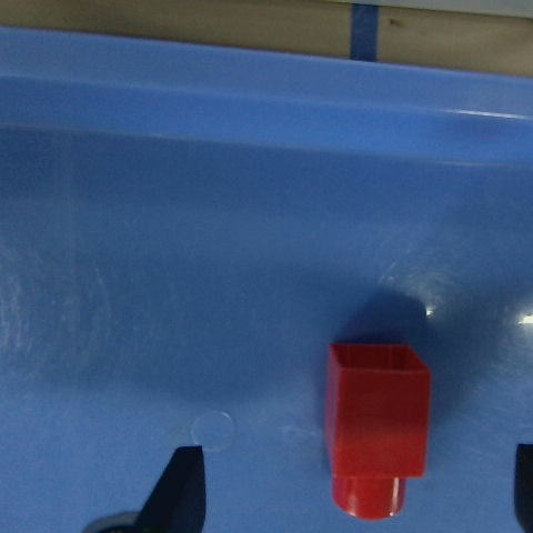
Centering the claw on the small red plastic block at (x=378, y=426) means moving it 6 mm right and 4 mm up.
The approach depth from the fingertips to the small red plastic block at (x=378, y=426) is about 10 mm.
